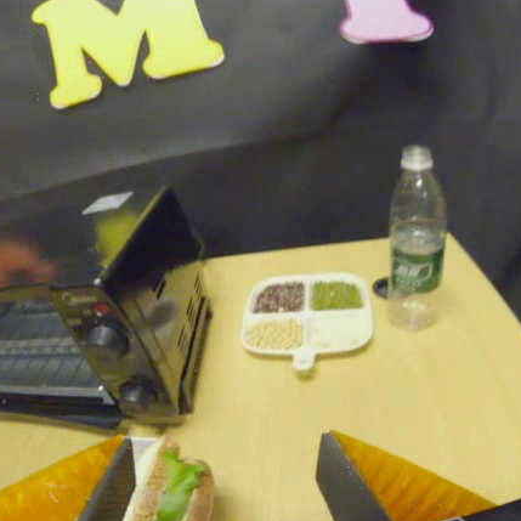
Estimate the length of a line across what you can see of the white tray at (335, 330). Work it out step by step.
Actual span ~ 16.2 cm
Opposite edges: (242, 325), (372, 319)
Span in pixels = sqrt((372 - 242)**2 + (325 - 319)**2) = 130 px
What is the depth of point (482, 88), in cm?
49.7
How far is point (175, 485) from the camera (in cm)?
20.7
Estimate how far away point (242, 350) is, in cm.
46.6
